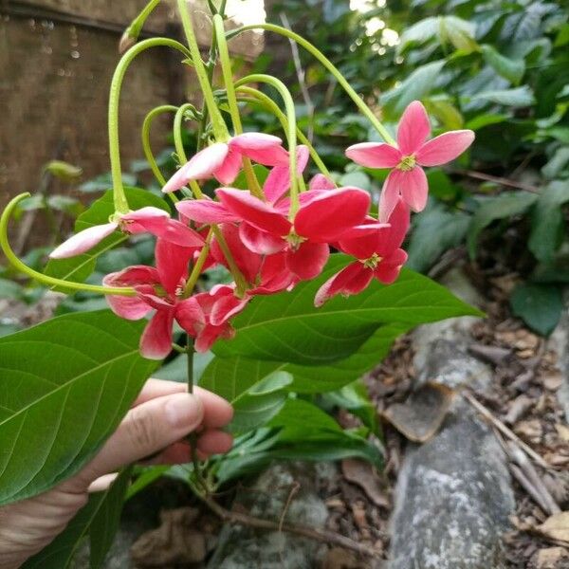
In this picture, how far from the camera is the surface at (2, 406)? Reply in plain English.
424 mm.
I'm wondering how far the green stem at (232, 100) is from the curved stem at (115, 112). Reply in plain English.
46 mm
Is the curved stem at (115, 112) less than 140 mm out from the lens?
Nope
